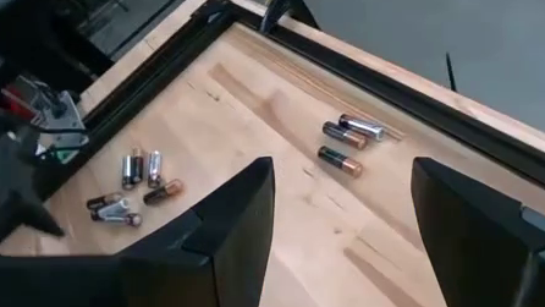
### if the hand moves 20 cm straight ahead, does it still fall short of the small battery @ column 330, row 155
Yes.

